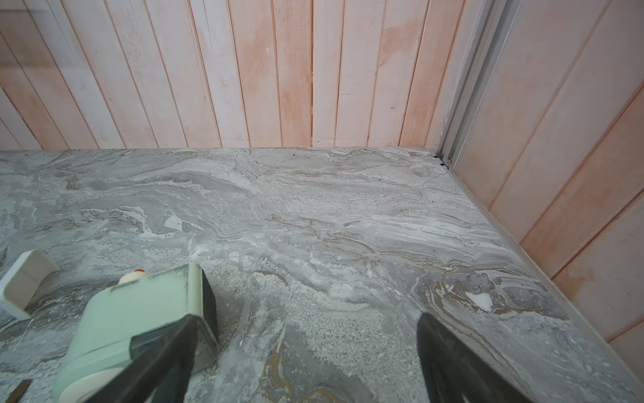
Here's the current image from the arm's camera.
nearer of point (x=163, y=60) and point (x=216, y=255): point (x=216, y=255)
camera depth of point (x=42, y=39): 0.408 m
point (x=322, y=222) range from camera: 0.296 m
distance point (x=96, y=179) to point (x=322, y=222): 0.401 m
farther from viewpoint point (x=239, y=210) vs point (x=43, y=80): point (x=43, y=80)
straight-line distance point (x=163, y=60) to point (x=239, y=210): 0.323 m
